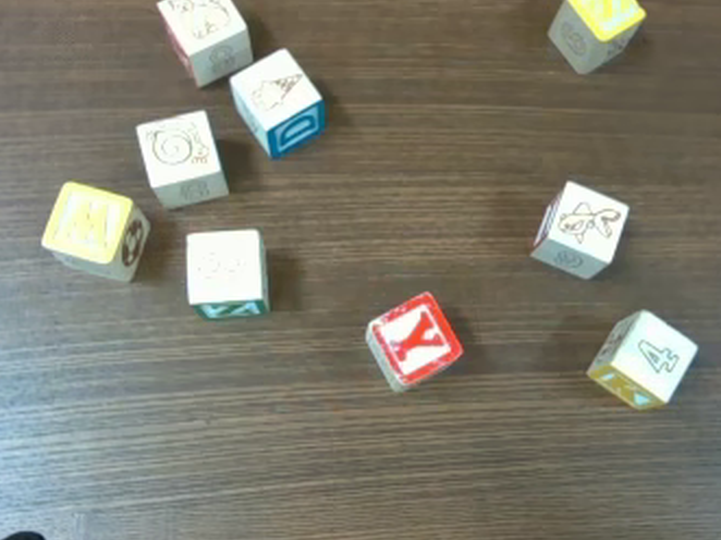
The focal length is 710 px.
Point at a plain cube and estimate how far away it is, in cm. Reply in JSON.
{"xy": [208, 27], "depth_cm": 31.4}
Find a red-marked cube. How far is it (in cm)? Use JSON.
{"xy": [410, 336], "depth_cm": 29.1}
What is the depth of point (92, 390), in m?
0.30
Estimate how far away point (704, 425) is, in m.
0.33
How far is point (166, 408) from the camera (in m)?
0.31
